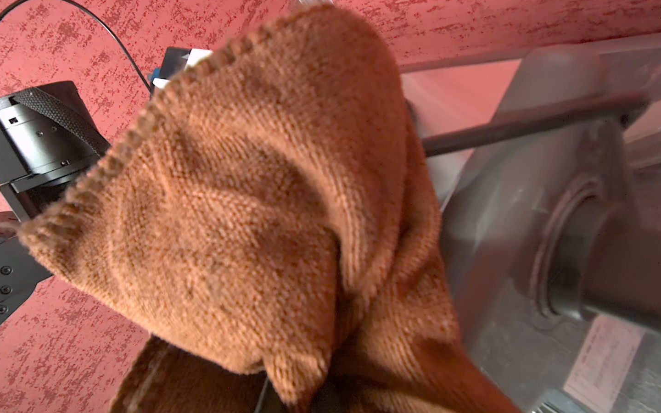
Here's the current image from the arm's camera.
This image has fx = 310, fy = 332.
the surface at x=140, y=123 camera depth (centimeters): 6.0
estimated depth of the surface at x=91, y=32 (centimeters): 42.6
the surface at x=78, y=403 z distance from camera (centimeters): 54.1
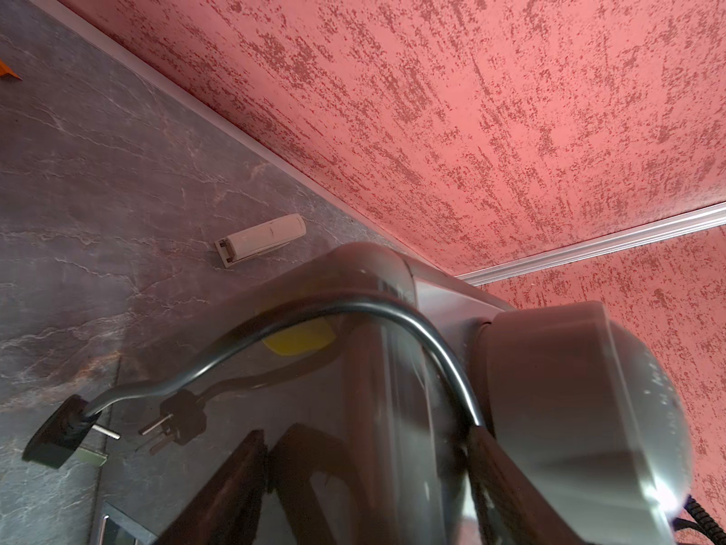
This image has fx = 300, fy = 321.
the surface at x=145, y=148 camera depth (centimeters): 30.6
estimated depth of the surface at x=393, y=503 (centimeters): 6.9
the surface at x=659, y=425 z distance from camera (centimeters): 8.6
